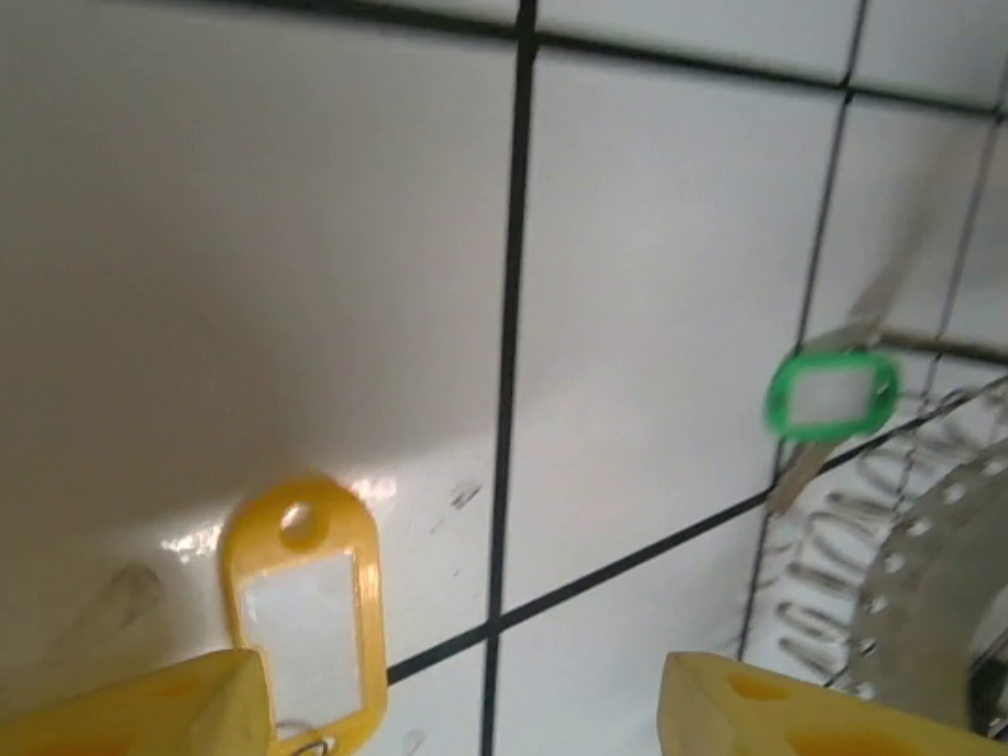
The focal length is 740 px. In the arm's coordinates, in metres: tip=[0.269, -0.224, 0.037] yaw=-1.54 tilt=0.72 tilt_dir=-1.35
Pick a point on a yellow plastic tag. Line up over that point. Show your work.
Yellow plastic tag: pixel (303, 605)
Where the gripper would land: (346, 593)
Offset right in the picture ≈ -0.007 m
Offset up in the picture ≈ 0.001 m
Picture right, in the arm's axes = (cos(yaw), sin(yaw)) = (cos(-1.54), sin(-1.54)) = (0.031, -1.000)
Picture up, in the arm's axes = (-sin(yaw), cos(yaw)) = (1.000, 0.031)
Move = offset right × picture right + offset up × picture up = -0.007 × (0.031, -1.000) + 0.001 × (1.000, 0.031) = (0.001, 0.007) m
Goal = tip + move = (0.269, -0.224) + (0.001, 0.007) = (0.270, -0.217) m
Distance to move = √(0.001² + 0.007²) = 0.007 m
Lined up to begin with (within 0.02 m)? 0.007 < 0.02, so yes
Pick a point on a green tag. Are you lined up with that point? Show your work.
Green tag: pixel (831, 390)
Where the gripper would land: (346, 593)
Offset right in the picture ≈ 0.152 m
Offset up in the picture ≈ 0.003 m
Picture right, in the arm's axes = (cos(yaw), sin(yaw)) = (cos(-1.54), sin(-1.54)) = (0.031, -1.000)
Picture up, in the arm's axes = (-sin(yaw), cos(yaw)) = (1.000, 0.031)
Move = offset right × picture right + offset up × picture up = 0.152 × (0.031, -1.000) + 0.003 × (1.000, 0.031) = (0.008, -0.152) m
Goal = tip + move = (0.269, -0.224) + (0.008, -0.152) = (0.277, -0.376) m
Distance to move = √(0.008² + (-0.152)²) = 0.152 m
Lined up (within 0.02 m)? 0.152 ≥ 0.02, so no
